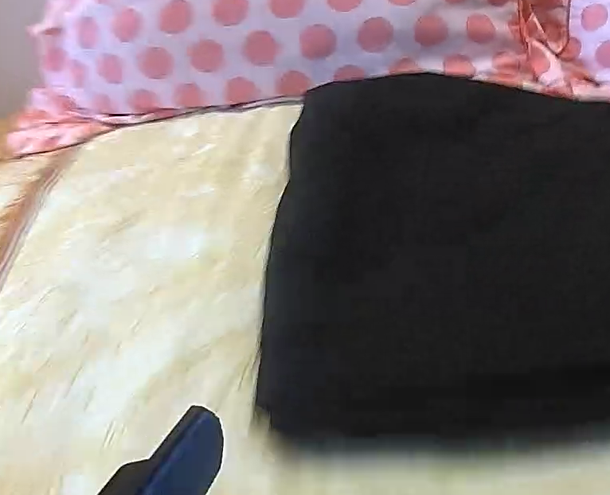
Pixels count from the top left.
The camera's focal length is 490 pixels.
Q: If you measured from the camera, would the yellow bedspread @ [110, 307] or pixel [524, 395] be closer? Reply in plain English.
A: Closer: pixel [524, 395]
Q: Give the depth of the folded black cloth pants @ [532, 251] relative to the camera. I need it in inches. Reply in plain English.
A: Depth: 7.8 inches.
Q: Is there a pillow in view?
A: Yes, at the top.
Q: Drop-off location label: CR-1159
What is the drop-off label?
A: CR-1159
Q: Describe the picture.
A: A folded black cloth lies on a pale yellow bedspread in front of a white pillow with pink polka dots, with a dark gripper tip at the bottom left.
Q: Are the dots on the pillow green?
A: No, the dots on the pillow are pink.
